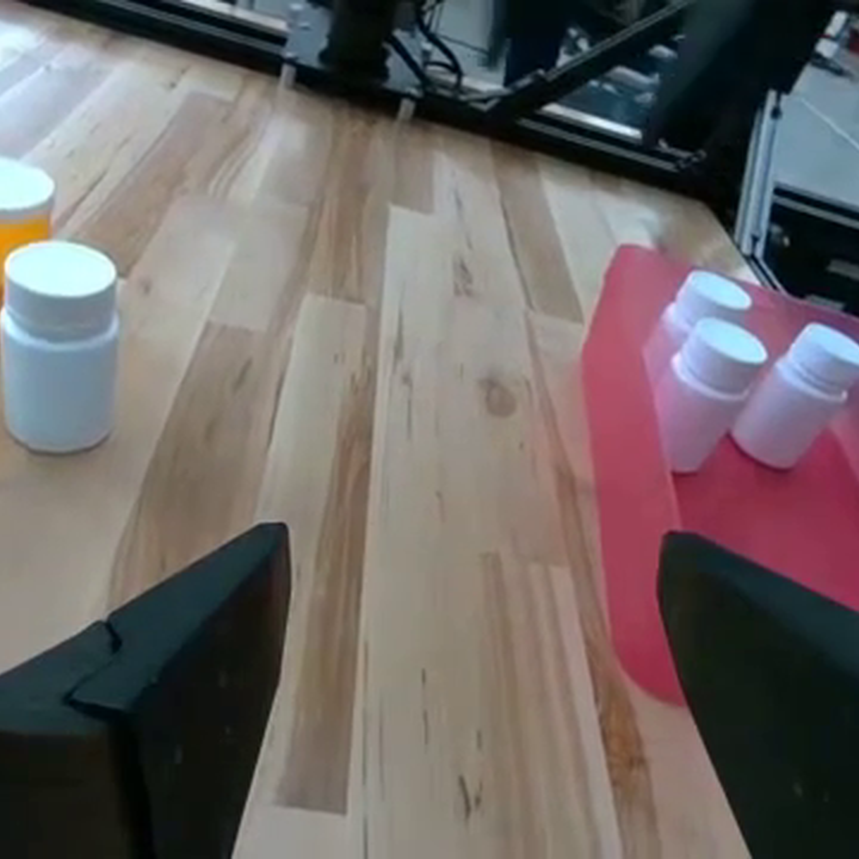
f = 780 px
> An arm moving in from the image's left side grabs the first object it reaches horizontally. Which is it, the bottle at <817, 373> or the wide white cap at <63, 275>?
the wide white cap
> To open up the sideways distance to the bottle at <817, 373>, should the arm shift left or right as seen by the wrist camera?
left
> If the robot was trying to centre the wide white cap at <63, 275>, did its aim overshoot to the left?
no
